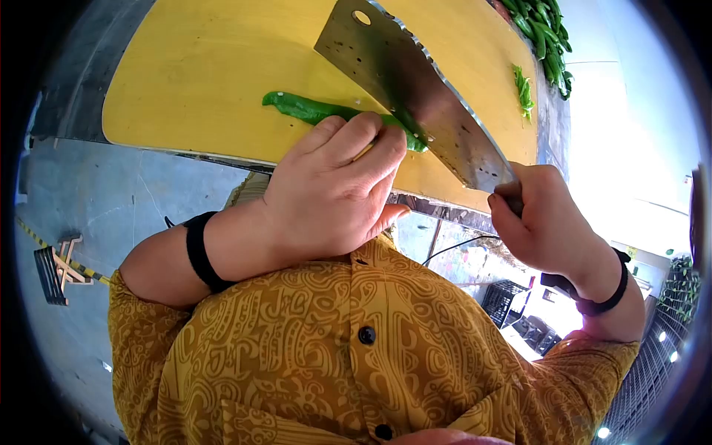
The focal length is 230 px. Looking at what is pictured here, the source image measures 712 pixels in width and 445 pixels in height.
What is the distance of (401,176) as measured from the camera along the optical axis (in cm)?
20.5

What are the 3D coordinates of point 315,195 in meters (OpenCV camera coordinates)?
(-0.028, -0.016, 0.140)

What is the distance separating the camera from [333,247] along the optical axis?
165 mm

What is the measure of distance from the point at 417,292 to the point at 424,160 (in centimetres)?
12.3

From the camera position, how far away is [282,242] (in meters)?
0.153

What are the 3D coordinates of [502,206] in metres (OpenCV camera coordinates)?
(0.111, -0.012, 0.152)

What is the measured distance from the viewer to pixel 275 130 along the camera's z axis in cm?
15.1

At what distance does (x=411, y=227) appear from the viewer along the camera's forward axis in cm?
117.8

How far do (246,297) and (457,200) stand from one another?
0.745ft

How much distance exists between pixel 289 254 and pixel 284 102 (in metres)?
0.112

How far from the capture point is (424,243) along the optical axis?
124.6 cm

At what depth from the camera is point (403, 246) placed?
1204 mm

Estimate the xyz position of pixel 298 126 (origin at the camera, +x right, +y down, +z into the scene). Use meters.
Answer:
(-0.046, -0.071, 0.156)

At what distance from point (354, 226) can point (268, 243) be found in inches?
2.48

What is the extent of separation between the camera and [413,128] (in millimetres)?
185

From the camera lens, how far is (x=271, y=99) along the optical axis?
139 millimetres

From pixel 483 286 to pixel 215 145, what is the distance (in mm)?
2059
